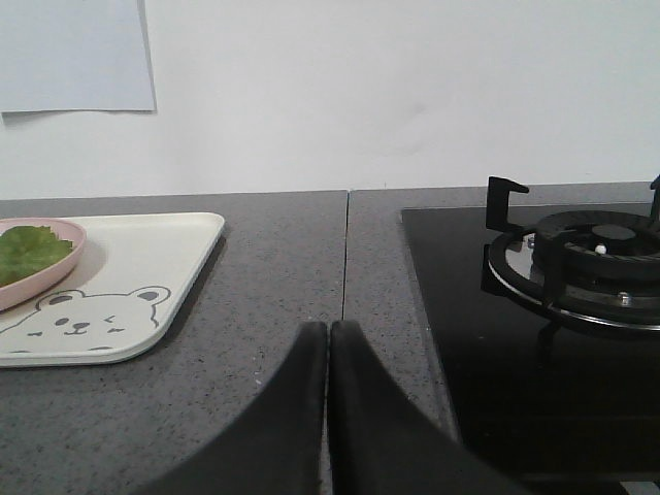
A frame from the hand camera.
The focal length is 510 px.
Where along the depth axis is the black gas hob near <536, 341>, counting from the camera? 330 millimeters
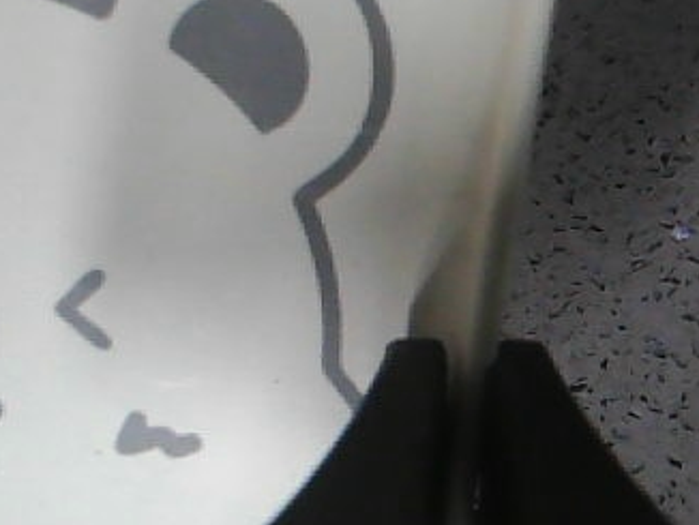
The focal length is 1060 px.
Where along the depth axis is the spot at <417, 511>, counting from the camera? 84 millimeters
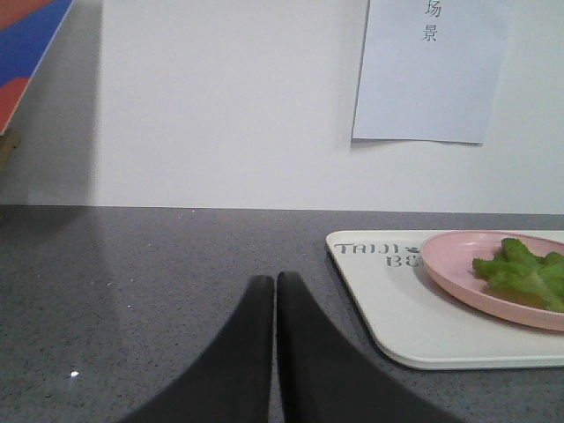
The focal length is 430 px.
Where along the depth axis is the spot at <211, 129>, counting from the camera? 667 millimeters
